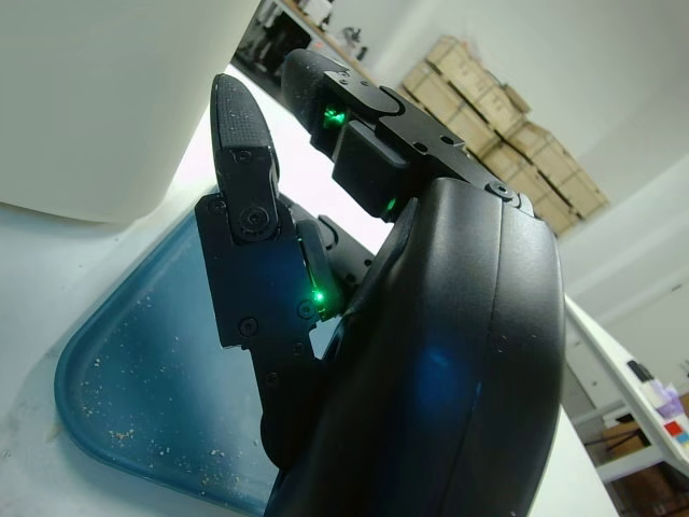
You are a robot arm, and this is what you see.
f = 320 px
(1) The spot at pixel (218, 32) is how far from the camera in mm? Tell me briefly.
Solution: Depth: 128mm.
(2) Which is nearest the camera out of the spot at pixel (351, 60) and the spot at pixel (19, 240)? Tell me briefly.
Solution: That would be the spot at pixel (19, 240).
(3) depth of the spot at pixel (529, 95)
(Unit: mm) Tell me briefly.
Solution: Depth: 3064mm.
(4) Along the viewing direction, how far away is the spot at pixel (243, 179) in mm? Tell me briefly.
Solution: About 79mm from the camera.
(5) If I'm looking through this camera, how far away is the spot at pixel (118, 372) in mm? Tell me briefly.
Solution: The depth is 136mm.
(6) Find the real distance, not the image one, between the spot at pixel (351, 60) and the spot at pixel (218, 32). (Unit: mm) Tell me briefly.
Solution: I'd say 3764mm.
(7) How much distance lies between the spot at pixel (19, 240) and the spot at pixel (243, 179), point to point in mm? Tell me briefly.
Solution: Approximately 139mm.
